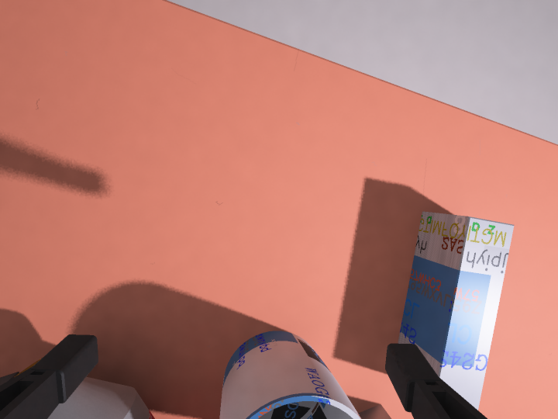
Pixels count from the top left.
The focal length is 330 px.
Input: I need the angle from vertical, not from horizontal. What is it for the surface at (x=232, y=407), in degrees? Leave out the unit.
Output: 1
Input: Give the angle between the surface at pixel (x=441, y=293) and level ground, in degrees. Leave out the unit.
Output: 90
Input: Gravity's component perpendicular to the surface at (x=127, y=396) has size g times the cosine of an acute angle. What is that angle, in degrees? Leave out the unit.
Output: 87
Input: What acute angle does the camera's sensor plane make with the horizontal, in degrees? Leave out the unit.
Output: 10
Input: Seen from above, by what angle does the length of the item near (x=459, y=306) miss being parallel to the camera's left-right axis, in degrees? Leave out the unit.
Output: 80
